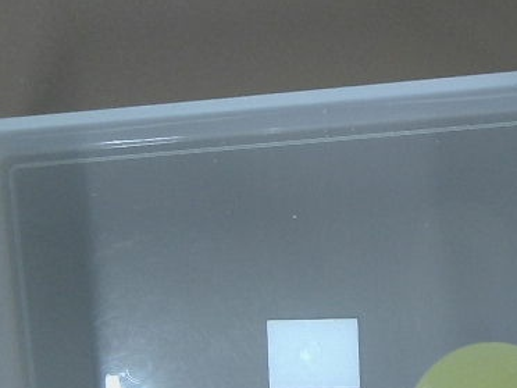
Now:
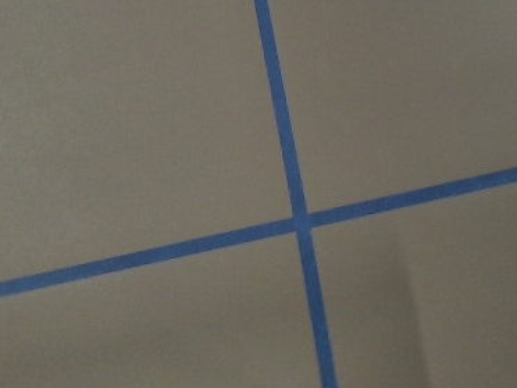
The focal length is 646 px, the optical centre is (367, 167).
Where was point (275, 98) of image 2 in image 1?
out of view
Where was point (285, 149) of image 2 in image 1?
out of view
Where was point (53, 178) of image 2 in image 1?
out of view
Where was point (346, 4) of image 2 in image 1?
out of view
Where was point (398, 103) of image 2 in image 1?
out of view
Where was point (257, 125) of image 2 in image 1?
out of view
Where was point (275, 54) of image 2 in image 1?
out of view
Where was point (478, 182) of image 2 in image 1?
out of view
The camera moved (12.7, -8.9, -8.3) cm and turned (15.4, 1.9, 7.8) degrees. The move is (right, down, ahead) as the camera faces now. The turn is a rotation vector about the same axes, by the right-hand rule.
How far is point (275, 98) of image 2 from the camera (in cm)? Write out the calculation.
Same point in image 1: out of view, so can't triangulate
Depth by eye ≈ 42.6 cm
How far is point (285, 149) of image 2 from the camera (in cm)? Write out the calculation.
Same point in image 1: out of view, so can't triangulate
Depth by eye ≈ 41.9 cm
